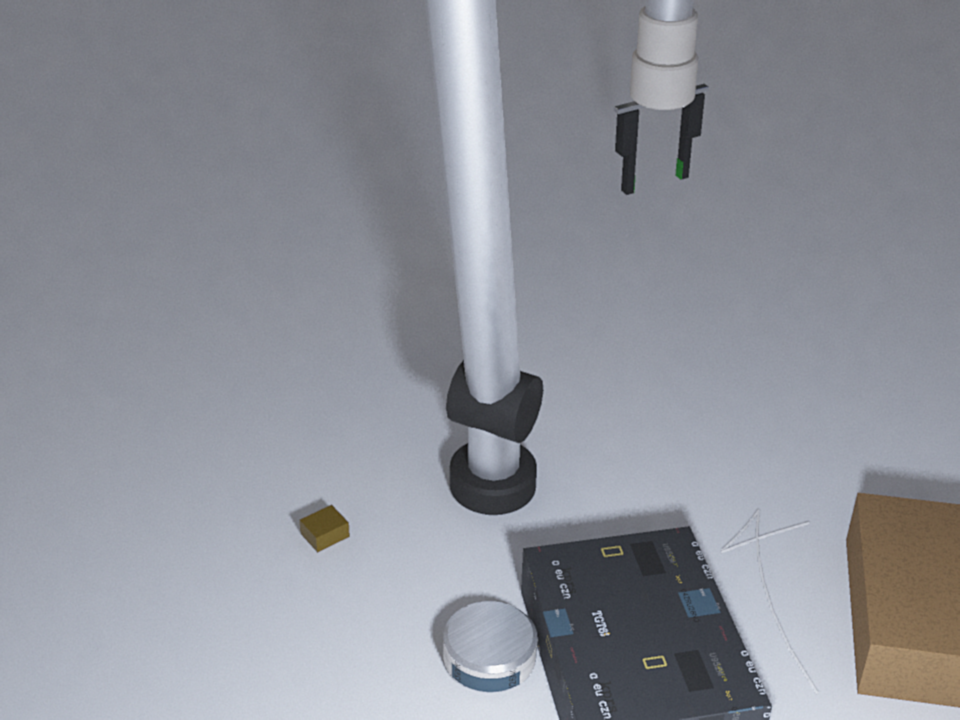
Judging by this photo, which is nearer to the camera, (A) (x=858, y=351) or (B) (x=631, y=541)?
(B) (x=631, y=541)

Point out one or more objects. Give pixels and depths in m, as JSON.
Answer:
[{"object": "can", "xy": [490, 646], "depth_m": 1.219}]

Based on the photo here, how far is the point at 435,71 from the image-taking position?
107.0cm

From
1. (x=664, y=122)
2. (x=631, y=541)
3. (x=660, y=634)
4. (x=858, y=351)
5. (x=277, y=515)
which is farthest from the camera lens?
(x=664, y=122)

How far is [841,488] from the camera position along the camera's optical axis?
1444 mm

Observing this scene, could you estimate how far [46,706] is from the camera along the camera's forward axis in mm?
1203

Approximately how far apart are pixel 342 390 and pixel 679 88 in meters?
0.517

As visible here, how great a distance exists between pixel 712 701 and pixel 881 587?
21.3 centimetres

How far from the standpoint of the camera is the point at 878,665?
1.198 meters

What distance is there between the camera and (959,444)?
1.504 meters

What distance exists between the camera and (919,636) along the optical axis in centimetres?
119.3

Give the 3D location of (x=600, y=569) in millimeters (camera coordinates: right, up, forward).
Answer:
(111, -193, 1259)

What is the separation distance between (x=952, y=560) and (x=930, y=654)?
0.122m

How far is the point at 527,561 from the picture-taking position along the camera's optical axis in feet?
4.155

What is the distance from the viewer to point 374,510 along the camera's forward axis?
1.408 meters

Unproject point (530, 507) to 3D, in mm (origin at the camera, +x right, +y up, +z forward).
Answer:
(52, -153, 1414)

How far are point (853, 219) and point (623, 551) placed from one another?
0.807 metres

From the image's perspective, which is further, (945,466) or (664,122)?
(664,122)
